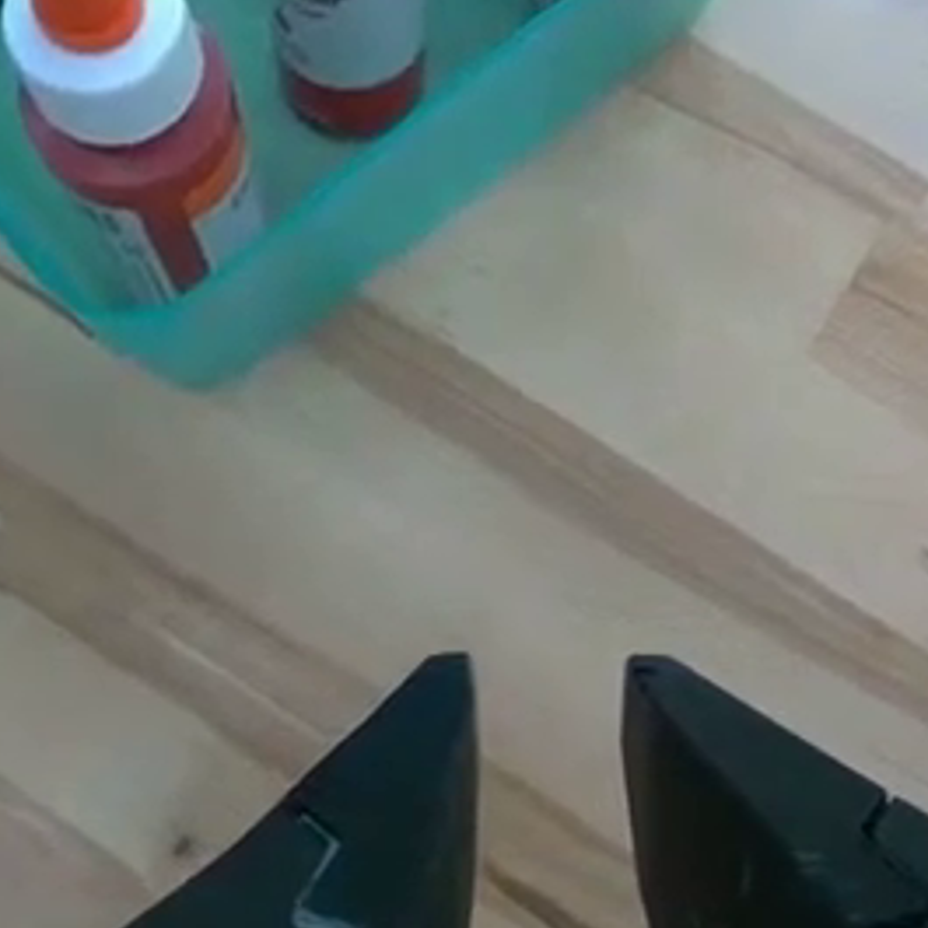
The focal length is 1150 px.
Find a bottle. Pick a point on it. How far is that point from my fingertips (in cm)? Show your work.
Where the fingertips would meet: at (576, 720), depth ≈ 10.9 cm
Bottle: at (131, 113), depth ≈ 16.9 cm
Forward = object depth - fingertip depth = 16.9 - 10.9 = 6.0 cm
Right of the fingertips ≈ -6.0 cm
Down from the fingertips ≈ -8.0 cm
Straight-line distance = √(forward² + right² + down²) = √(6.0² + (-6.0)² + (-8.0)²) = 11.7 cm
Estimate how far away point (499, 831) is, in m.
0.24
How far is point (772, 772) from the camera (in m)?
0.08
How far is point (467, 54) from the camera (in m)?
0.28
